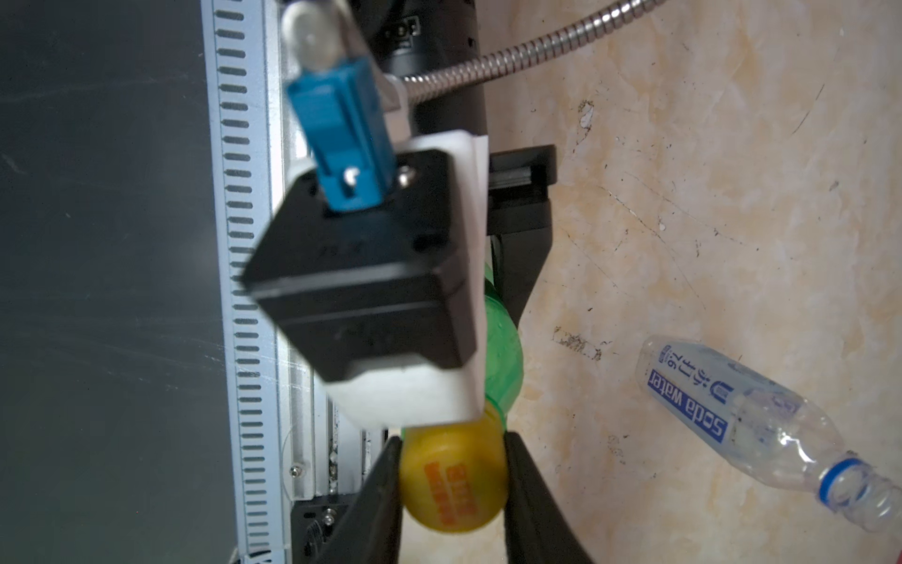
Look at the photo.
Query: If you index the photo as a matrix with rows counted from the top, does the bottle seen at (502, 351) sit in an earlier row than the yellow cap seen at (454, 481)?
Result: yes
Query: If a printer prints this photo starting from its bottom edge, which of the bottle seen at (502, 351) or the yellow cap seen at (454, 481) gets printed first?
Result: the yellow cap
